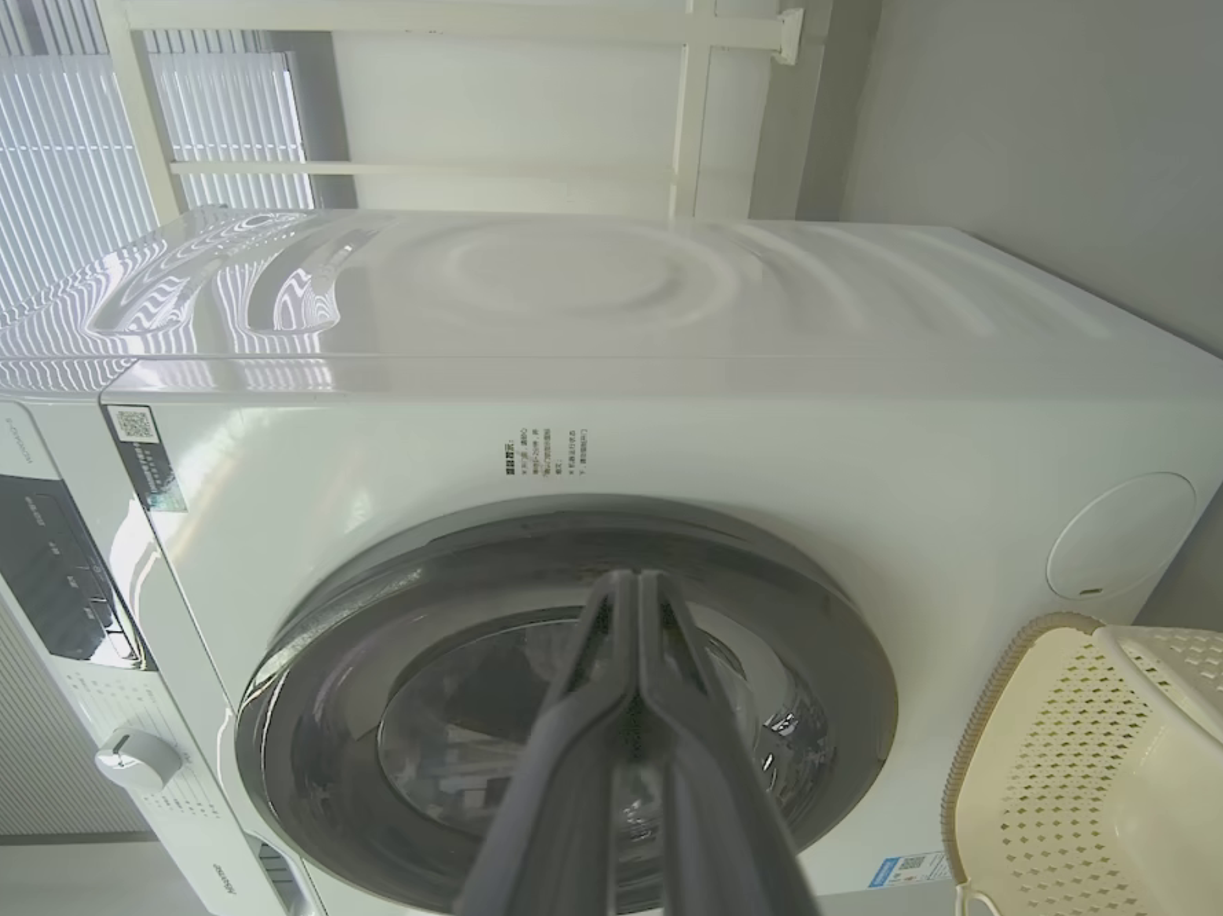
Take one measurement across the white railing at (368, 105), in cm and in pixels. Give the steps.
True size ≈ 86.2 cm
Edge pixels: (124, 105), (705, 105)
Size in the image = 705 - 124 = 581 px
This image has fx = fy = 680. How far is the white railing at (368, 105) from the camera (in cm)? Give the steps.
Depth = focal length × true size / size in the image = 680 × 86.2 / 581 = 100.9 cm
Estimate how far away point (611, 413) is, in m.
0.37
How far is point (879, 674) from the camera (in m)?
0.45
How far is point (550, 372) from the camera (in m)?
0.39
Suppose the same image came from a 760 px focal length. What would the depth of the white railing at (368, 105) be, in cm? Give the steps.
Depth = focal length × true size / size in the image = 760 × 86.2 / 581 = 112.8 cm
